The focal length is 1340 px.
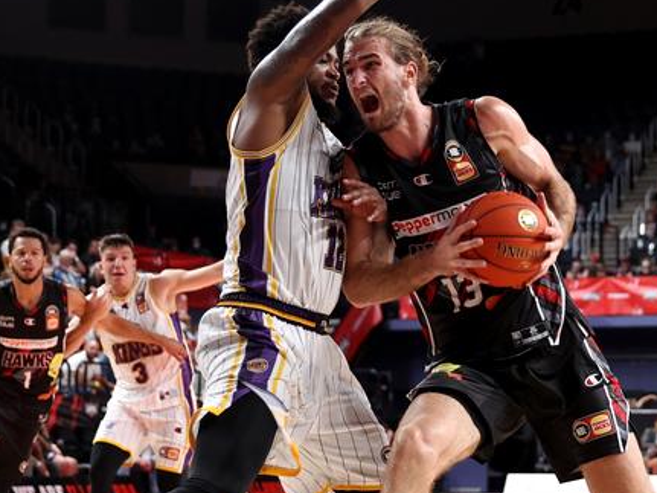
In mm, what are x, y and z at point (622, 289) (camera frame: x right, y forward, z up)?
(4649, 21015, -676)

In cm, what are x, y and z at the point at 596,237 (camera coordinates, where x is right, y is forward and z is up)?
(491, 2434, 17)

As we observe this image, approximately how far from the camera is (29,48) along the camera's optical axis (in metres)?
29.8

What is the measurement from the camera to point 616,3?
32.0 meters

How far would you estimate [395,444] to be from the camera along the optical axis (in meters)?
4.38

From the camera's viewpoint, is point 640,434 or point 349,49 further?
point 640,434

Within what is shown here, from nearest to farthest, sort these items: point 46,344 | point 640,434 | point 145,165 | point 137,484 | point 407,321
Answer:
1. point 46,344
2. point 137,484
3. point 640,434
4. point 407,321
5. point 145,165

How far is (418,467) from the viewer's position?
4.29 metres

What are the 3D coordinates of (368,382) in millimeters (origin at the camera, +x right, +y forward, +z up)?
(613, 20750, -2098)

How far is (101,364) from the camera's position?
15260 millimetres

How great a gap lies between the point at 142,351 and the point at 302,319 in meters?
5.17

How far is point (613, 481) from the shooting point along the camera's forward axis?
185 inches

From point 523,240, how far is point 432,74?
1.00m

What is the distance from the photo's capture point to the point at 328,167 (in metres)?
4.76

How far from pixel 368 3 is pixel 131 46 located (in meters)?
27.4

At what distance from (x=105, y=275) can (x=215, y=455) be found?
5.68 metres

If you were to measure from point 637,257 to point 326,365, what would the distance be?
18.8 metres

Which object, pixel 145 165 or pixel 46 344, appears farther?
pixel 145 165

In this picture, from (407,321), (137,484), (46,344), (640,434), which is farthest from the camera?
(407,321)

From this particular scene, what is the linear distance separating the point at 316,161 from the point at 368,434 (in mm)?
961

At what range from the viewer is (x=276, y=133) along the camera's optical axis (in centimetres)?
451

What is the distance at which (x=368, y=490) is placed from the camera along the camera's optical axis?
464cm
